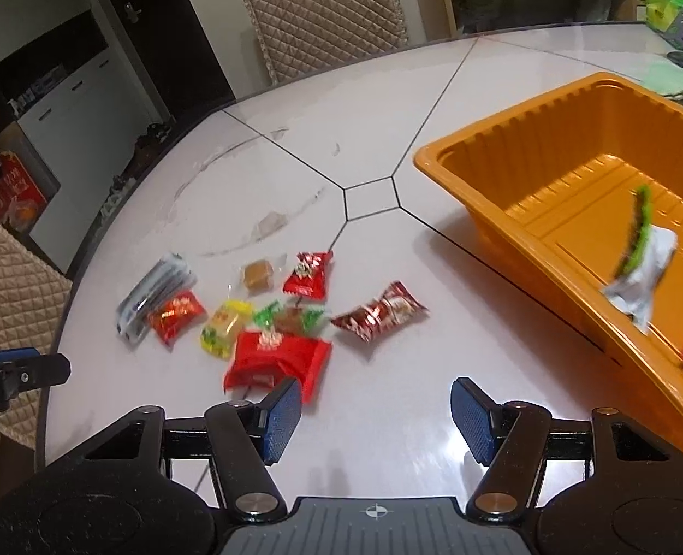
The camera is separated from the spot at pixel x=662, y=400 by fourteen centimetres.
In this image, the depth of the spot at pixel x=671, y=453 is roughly six centimetres.
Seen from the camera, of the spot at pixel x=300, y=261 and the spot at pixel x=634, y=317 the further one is the spot at pixel x=300, y=261.
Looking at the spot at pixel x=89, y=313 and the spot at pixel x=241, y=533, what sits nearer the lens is the spot at pixel x=241, y=533.
